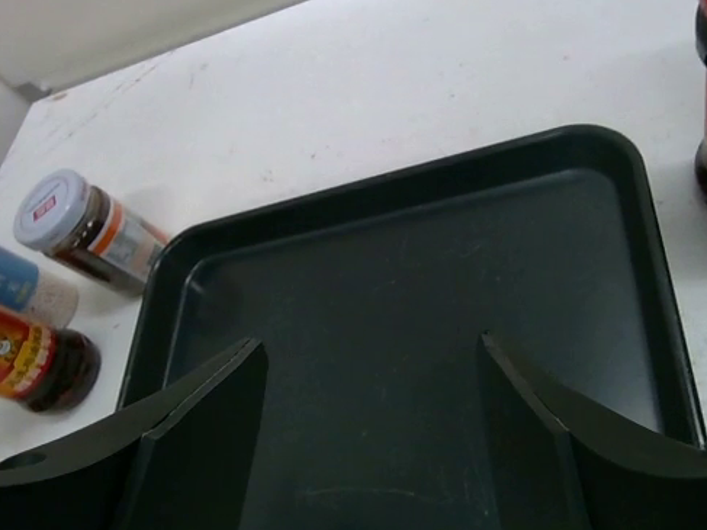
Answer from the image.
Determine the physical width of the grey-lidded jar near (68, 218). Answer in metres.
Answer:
0.058 metres
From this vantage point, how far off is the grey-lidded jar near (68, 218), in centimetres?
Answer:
38.1 centimetres
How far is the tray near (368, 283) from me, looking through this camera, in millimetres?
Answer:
364 millimetres
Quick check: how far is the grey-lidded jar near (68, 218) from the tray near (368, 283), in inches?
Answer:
8.2 inches
